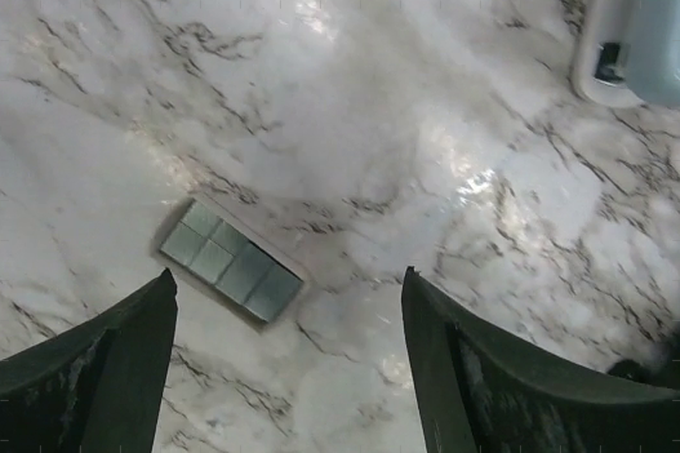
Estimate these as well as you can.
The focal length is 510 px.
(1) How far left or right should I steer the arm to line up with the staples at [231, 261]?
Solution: 2.4 cm left
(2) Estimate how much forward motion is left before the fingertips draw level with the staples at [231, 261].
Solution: around 3.5 cm
